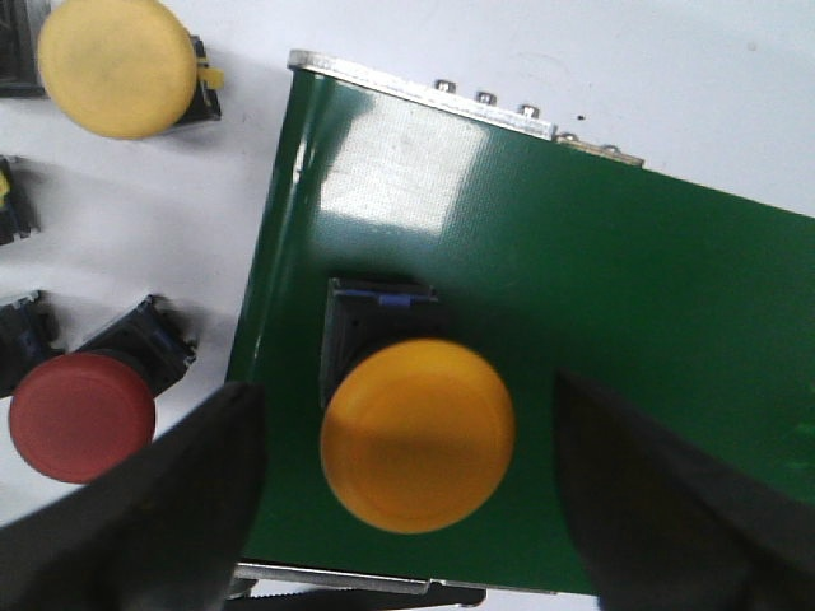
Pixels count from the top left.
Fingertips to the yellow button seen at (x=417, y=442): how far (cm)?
The fingertips are 0.6 centimeters from the yellow button seen at (x=417, y=442).

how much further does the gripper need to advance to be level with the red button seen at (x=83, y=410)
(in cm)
The red button seen at (x=83, y=410): 5.6 centimeters.

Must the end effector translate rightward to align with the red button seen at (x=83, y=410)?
no

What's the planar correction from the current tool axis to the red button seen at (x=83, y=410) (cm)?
The alignment correction needed for the red button seen at (x=83, y=410) in the gripper's frame is 8.9 centimeters left and 2.4 centimeters down.

